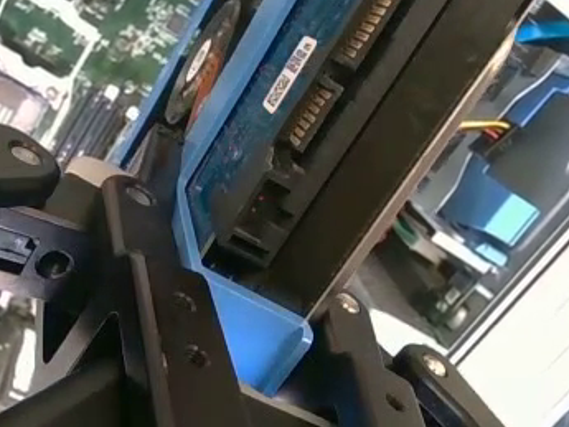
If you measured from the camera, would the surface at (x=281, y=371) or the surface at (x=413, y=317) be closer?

Between the surface at (x=281, y=371) and the surface at (x=413, y=317), the one that comes first in depth is the surface at (x=281, y=371).

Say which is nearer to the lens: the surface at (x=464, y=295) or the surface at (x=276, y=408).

Checking the surface at (x=464, y=295) against the surface at (x=276, y=408), the one with less depth is the surface at (x=276, y=408).

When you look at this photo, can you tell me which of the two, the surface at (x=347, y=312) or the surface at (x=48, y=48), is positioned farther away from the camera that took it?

From the camera's viewpoint, the farther of the surface at (x=347, y=312) and the surface at (x=48, y=48) is the surface at (x=48, y=48).

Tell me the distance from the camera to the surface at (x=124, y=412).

In camera coordinates, the surface at (x=124, y=412) has a depth of 7.8 cm.

